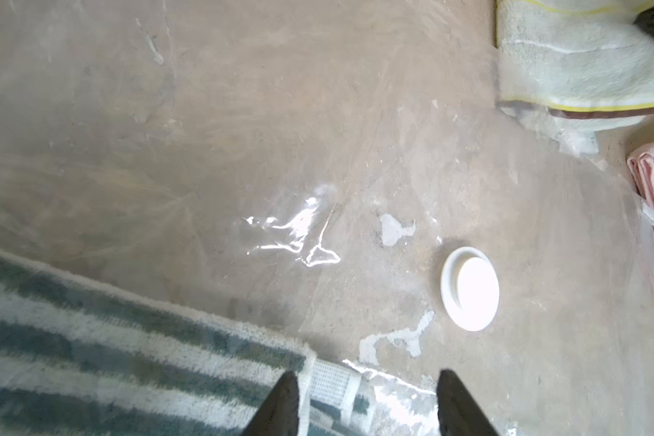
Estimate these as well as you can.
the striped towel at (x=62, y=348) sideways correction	4.2 inches left
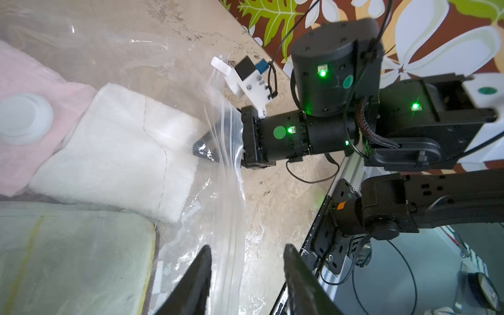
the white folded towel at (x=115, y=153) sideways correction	7.1 inches left
